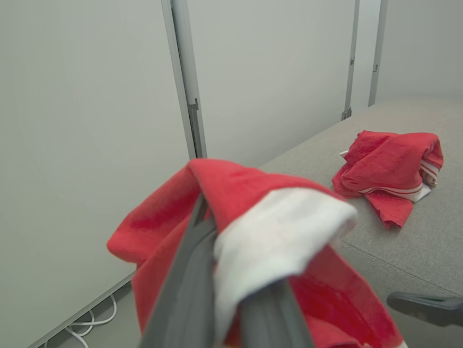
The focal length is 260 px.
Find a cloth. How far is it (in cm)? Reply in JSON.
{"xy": [390, 169], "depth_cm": 42.4}
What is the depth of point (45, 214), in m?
0.541
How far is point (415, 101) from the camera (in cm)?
100.9
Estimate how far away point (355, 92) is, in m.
1.462
